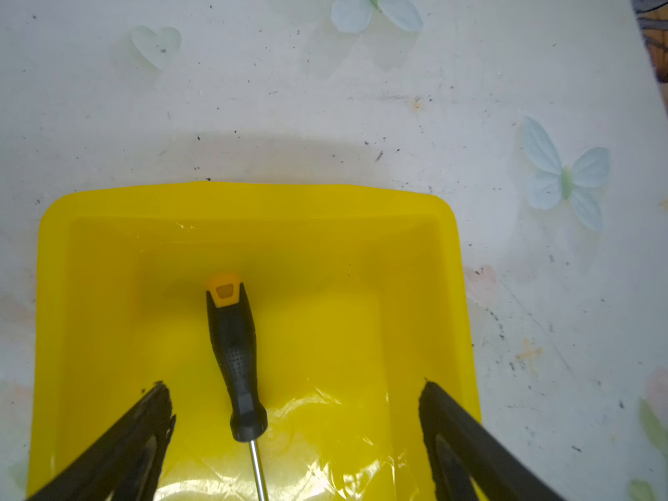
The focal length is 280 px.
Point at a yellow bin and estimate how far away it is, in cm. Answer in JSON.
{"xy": [344, 258], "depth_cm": 19.9}
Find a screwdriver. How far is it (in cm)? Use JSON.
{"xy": [233, 336], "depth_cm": 15.8}
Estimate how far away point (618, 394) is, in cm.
23.5
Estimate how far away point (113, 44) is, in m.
0.20
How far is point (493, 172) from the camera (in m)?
0.25
